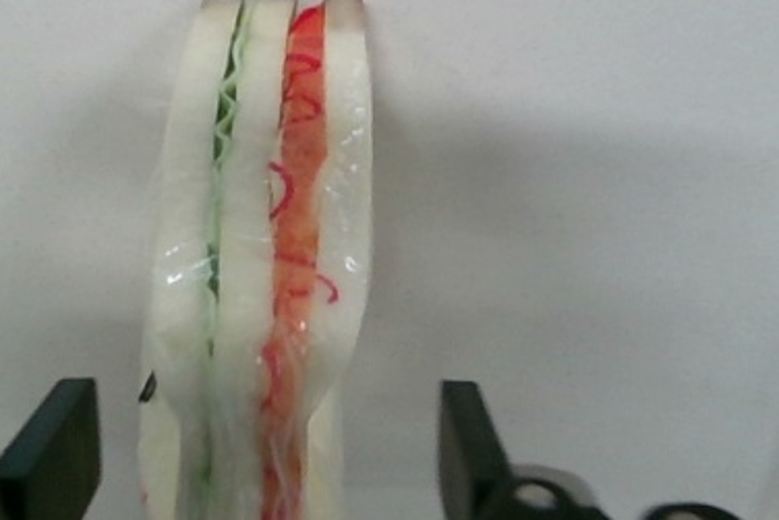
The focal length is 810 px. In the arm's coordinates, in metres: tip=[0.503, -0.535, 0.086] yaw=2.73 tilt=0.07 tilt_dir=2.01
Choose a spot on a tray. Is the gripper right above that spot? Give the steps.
Tray: at (674, 83)
Where the gripper would land: (273, 400)
Error right in the picture ≈ 0.118 m
Error up in the picture ≈ 0.055 m
Picture right, in the arm's axes = (cos(yaw), sin(yaw)) = (cos(2.73), sin(2.73)) = (-0.916, 0.400)
Picture up, in the arm's axes = (-sin(yaw), cos(yaw)) = (-0.400, -0.916)
Move = error right * picture right + error up * picture up = 0.118 * (-0.916, 0.400) + 0.055 * (-0.400, -0.916) = (-0.130, -0.003) m
Target = tip + move = (0.503, -0.535) + (-0.130, -0.003) = (0.373, -0.538) m
Length of the move = sqrt((-0.130)^2 + (-0.003)^2) = 0.130 m
Lined up (within 0.02 m)? 0.130 >= 0.02, so no
